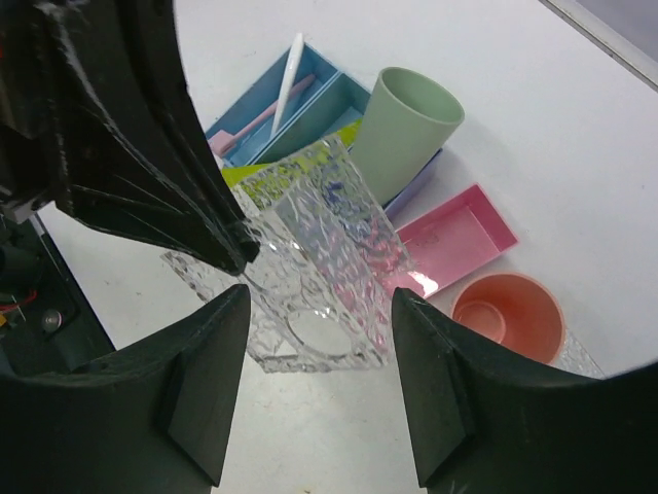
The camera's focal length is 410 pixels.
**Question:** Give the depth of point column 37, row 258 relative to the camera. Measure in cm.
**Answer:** Looking through the camera, point column 37, row 258 is about 55.1 centimeters away.

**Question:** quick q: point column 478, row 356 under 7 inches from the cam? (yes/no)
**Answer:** yes

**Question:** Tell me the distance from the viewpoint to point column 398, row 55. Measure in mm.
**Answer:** From the lens, point column 398, row 55 is about 524 millimeters away.

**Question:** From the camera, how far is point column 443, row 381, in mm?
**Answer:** In this image, the depth of point column 443, row 381 is roughly 85 millimeters.

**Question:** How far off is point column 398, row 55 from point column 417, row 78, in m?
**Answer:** A string stretched from point column 417, row 78 to point column 398, row 55 would measure 0.162 meters.

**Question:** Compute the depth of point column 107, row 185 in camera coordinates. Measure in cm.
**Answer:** The distance between the lens and point column 107, row 185 is 17.1 centimeters.

